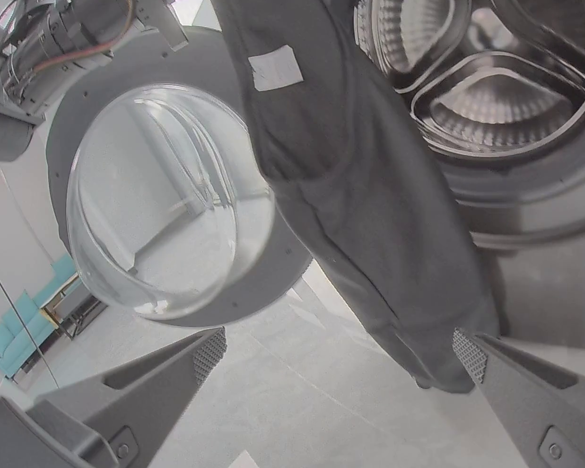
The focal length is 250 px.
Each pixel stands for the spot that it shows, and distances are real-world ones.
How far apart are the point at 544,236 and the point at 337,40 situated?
28.6cm

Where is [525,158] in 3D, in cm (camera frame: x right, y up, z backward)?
(25.4, 7.8, -18.6)

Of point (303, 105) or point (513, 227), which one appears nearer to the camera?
point (303, 105)

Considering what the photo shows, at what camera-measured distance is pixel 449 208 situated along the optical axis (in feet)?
0.450

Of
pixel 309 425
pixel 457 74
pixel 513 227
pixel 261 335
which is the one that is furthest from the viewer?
pixel 261 335

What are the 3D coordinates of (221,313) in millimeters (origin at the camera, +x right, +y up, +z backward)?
(-120, -132, -404)

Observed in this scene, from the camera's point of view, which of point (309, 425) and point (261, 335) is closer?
point (309, 425)

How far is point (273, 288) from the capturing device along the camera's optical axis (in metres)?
0.390

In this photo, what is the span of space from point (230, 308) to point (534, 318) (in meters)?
0.476

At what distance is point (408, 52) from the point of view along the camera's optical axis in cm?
39.2

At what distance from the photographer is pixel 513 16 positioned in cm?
20.0

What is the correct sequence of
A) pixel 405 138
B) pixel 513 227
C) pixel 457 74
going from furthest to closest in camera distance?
1. pixel 457 74
2. pixel 513 227
3. pixel 405 138

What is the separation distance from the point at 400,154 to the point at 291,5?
11.4 cm

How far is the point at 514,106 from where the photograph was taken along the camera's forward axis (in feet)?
0.995

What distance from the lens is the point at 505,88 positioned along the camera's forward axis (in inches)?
11.76

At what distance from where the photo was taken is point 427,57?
0.370 meters

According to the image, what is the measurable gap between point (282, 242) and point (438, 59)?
1.518ft

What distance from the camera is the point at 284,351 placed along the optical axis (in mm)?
624

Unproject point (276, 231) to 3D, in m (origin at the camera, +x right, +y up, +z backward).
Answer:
(-0.023, 0.003, -0.350)

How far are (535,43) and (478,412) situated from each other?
24.40 inches

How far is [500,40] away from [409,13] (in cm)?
19.4

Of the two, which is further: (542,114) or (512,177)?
(542,114)

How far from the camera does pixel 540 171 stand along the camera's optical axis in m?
0.154
